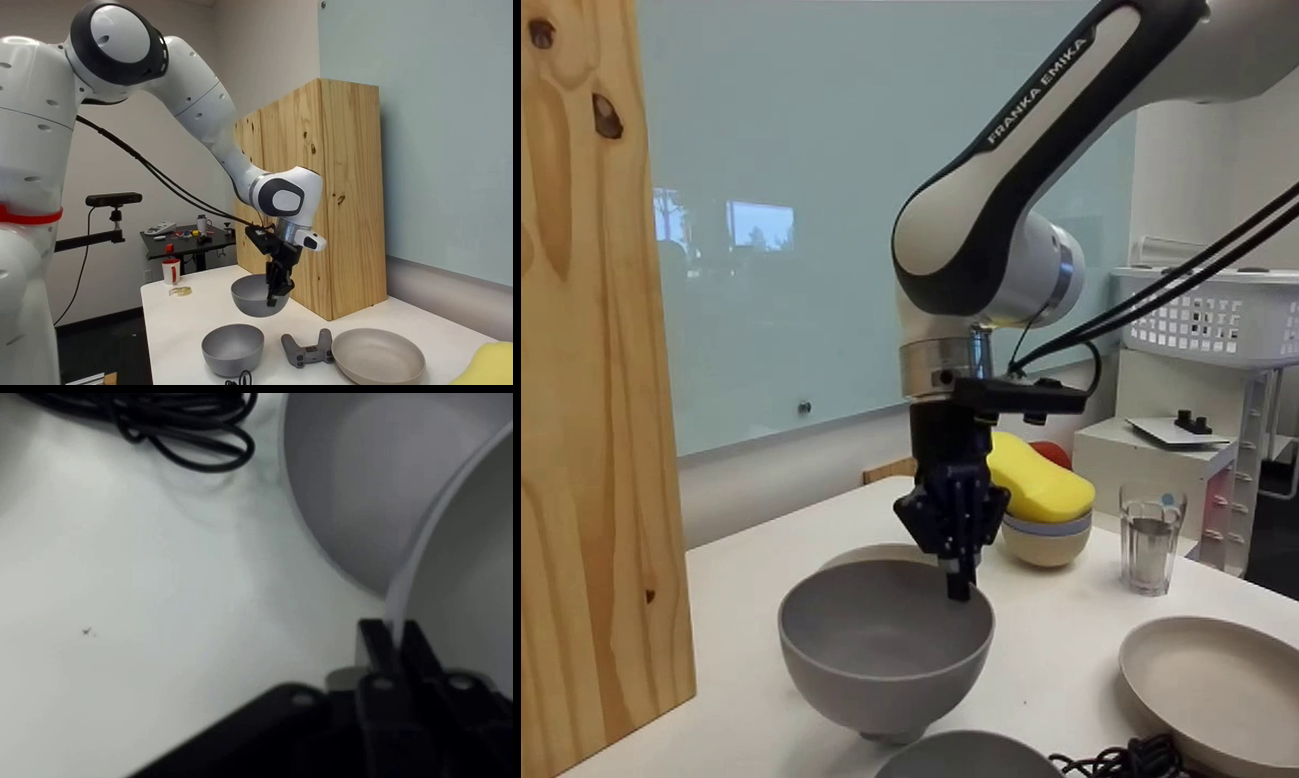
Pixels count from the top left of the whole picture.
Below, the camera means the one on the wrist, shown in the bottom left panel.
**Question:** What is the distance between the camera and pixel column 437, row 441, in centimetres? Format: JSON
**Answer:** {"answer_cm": 33.2}

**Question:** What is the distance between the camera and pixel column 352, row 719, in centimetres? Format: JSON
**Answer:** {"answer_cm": 12.0}

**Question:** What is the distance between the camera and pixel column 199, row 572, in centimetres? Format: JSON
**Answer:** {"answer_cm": 34.0}

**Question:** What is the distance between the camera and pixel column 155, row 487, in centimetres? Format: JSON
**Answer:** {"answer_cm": 33.5}

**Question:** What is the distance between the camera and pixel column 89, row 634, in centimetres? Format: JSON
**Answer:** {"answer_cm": 33.4}

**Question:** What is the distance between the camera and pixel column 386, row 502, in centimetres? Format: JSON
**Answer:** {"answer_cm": 33.4}

